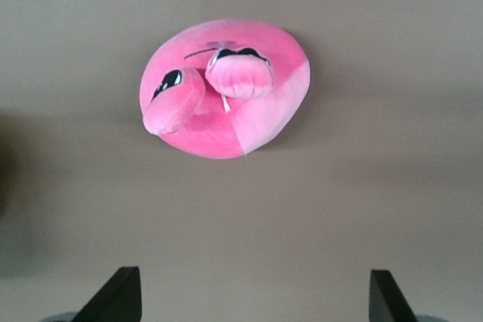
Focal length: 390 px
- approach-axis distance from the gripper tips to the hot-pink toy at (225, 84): 14.8 centimetres
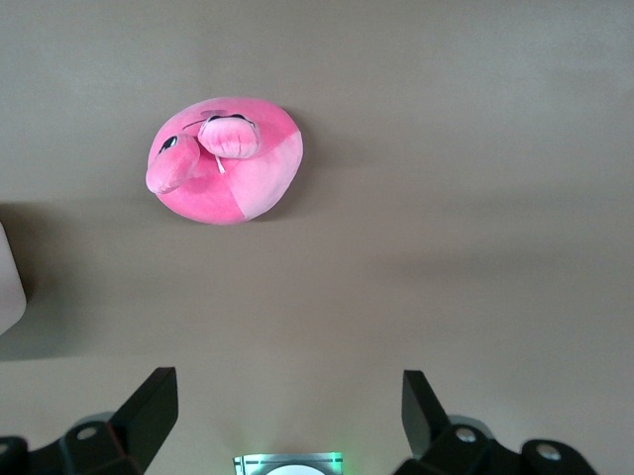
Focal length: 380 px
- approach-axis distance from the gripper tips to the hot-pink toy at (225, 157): 22.4 centimetres
